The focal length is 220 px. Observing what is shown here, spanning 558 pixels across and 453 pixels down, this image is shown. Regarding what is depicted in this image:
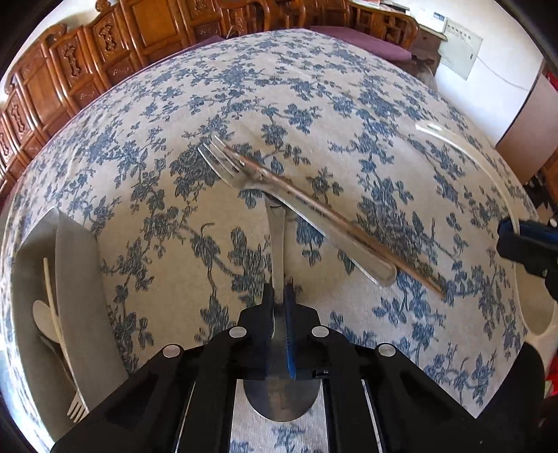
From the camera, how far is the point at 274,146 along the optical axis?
0.181 meters

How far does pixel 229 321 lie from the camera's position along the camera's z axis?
4.91 inches

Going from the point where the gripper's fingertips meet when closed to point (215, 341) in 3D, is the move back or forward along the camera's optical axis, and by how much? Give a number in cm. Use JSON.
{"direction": "back", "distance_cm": 5.7}

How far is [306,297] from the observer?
0.129 m

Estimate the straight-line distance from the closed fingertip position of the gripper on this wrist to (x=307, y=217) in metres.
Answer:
0.054

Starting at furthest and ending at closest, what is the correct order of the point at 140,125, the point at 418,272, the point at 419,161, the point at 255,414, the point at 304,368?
1. the point at 140,125
2. the point at 419,161
3. the point at 418,272
4. the point at 255,414
5. the point at 304,368

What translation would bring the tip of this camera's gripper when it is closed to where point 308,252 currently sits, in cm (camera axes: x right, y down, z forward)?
(2.0, -2.5, 1.1)

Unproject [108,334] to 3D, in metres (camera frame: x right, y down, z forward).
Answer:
(-0.129, 0.074, 0.111)

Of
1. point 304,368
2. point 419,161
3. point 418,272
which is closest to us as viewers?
point 304,368

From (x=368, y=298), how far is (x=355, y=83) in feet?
0.942

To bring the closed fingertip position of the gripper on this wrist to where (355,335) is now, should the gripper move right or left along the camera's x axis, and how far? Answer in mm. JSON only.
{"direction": "right", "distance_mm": 48}

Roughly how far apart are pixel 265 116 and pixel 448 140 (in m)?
0.232

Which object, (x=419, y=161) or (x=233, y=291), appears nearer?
(x=233, y=291)

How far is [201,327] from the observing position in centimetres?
12.3

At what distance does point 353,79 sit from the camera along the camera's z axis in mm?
243

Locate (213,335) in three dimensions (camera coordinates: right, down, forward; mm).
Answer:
(-41, 62, 121)

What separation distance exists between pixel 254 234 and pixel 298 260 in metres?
0.035

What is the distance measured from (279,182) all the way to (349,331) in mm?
117

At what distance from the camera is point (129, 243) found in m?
0.149

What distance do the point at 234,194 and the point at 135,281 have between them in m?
0.104

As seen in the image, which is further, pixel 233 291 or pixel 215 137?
pixel 215 137

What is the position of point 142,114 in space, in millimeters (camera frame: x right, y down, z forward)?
(-202, -182, 231)

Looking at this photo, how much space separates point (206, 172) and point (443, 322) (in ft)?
0.741

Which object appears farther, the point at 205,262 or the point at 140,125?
the point at 140,125

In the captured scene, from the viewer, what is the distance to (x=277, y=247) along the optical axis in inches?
5.63

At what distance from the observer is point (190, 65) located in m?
0.298

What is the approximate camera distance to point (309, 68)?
0.258 m
